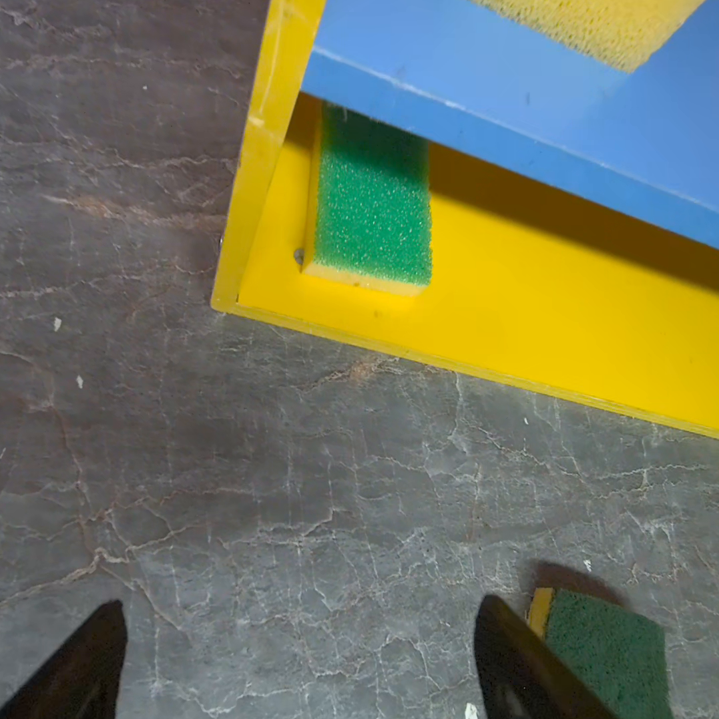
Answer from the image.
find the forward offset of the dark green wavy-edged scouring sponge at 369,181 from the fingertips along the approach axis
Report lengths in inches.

8.1 inches more.

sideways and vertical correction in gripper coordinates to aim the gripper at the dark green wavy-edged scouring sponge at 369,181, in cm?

You'd move 3.9 centimetres to the right and 6.0 centimetres up.

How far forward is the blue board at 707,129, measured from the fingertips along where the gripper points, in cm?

10.7 centimetres along the approach axis.

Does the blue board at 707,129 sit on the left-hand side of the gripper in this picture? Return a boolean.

false

